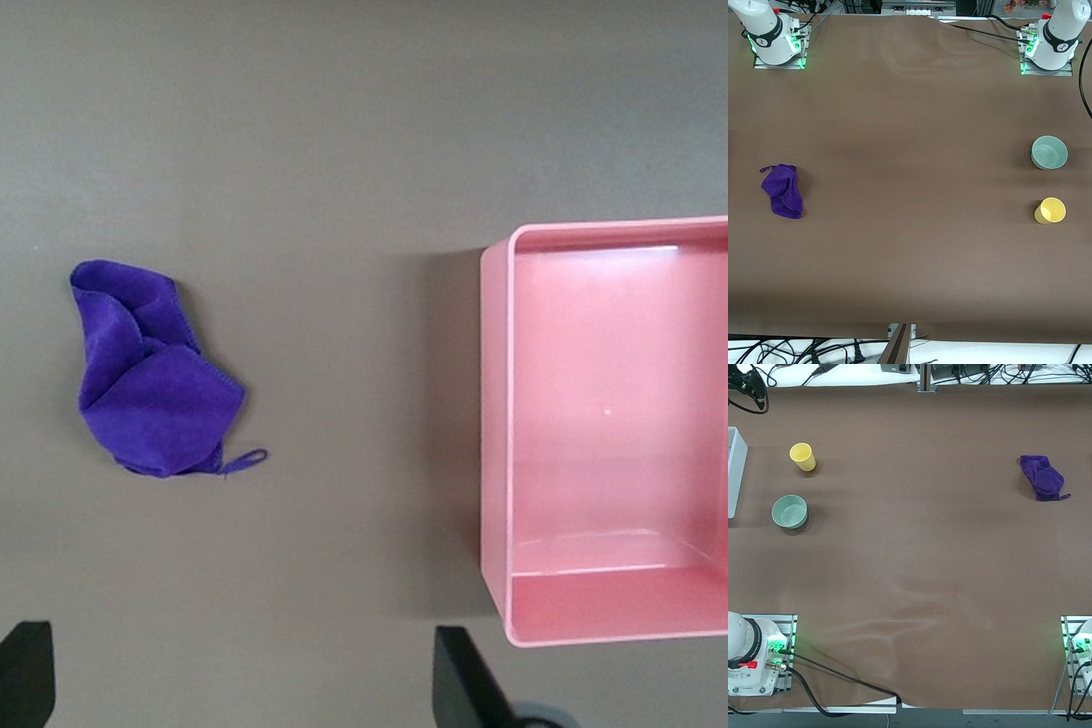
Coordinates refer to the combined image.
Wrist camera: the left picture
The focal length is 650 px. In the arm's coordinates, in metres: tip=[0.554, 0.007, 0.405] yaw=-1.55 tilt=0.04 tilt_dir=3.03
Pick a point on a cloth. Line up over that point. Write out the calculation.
Cloth: at (153, 395)
Spot straight below the gripper: (279, 400)
Offset right in the picture ≈ -0.100 m
Offset up in the picture ≈ 0.013 m
Picture right, in the arm's axes = (cos(yaw), sin(yaw)) = (cos(-1.55), sin(-1.55)) = (0.021, -1.000)
Picture up, in the arm's axes = (-sin(yaw), cos(yaw)) = (1.000, 0.021)
Move = offset right * picture right + offset up * picture up = -0.100 * (0.021, -1.000) + 0.013 * (1.000, 0.021) = (0.011, 0.100) m
Goal = tip + move = (0.554, 0.007) + (0.011, 0.100) = (0.565, 0.107) m
Distance to move = sqrt(0.011^2 + 0.100^2) = 0.101 m
Lined up before moving (within 0.02 m)? 0.101 >= 0.02, so no
